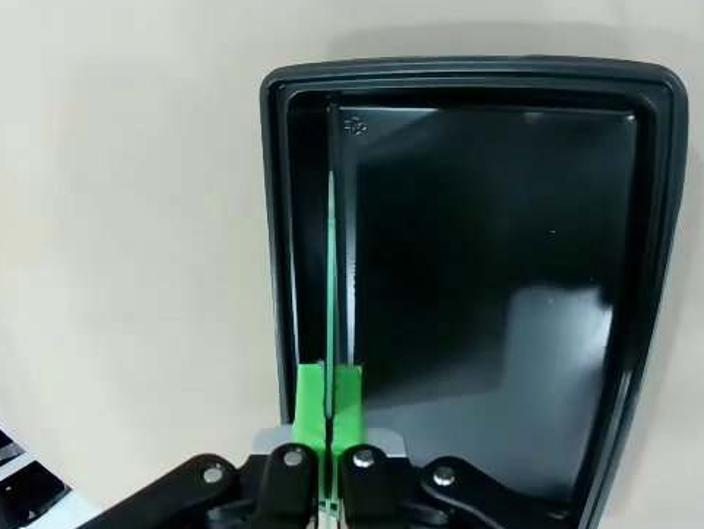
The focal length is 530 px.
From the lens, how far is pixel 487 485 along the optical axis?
96 millimetres

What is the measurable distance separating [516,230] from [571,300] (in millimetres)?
33

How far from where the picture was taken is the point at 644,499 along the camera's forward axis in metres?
0.18

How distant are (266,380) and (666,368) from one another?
186 mm

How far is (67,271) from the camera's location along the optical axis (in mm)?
323

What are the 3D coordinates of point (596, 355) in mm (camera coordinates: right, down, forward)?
(91, 34, 177)

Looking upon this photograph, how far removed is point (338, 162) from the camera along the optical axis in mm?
203

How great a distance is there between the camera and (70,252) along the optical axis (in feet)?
1.03

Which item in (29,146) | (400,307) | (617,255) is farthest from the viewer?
(29,146)

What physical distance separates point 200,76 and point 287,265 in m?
0.10

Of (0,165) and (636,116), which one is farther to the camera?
(0,165)

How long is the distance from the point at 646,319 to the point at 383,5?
0.465ft

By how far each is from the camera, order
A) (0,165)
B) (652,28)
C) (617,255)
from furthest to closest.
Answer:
(0,165) > (617,255) > (652,28)

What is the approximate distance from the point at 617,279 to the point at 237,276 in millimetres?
169

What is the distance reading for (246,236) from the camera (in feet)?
0.78

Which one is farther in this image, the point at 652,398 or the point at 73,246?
the point at 73,246

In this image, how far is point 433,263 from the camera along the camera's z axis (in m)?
0.20

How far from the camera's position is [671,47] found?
0.454ft

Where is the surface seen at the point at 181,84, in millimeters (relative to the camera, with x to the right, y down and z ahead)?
(-81, -87, 232)

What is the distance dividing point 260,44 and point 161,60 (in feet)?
0.20

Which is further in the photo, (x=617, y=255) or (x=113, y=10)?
(x=113, y=10)

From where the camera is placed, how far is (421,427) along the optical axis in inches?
8.70

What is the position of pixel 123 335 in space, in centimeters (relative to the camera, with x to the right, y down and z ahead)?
(-14.5, 4.6, 30.9)
